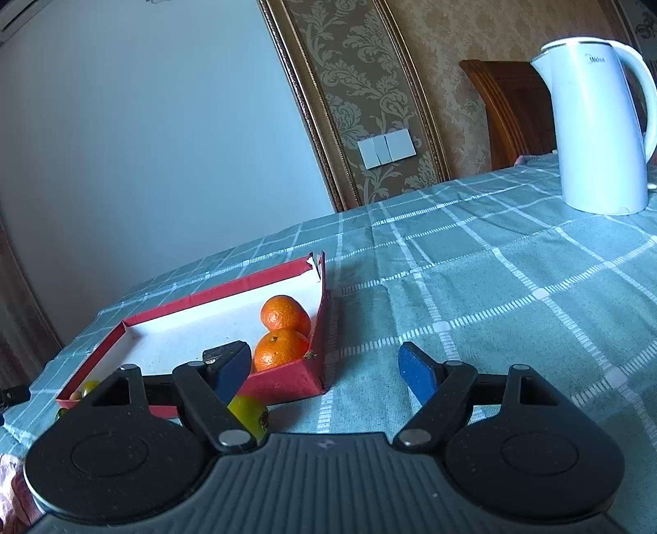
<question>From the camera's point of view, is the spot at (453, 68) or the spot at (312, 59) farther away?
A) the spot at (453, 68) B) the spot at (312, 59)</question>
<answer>A) the spot at (453, 68)</answer>
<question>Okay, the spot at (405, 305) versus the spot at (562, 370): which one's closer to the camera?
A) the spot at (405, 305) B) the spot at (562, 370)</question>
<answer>B) the spot at (562, 370)</answer>
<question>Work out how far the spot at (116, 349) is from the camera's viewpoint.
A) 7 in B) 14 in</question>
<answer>B) 14 in</answer>
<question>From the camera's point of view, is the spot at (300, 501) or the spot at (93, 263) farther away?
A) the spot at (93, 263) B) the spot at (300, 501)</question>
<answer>A) the spot at (93, 263)</answer>
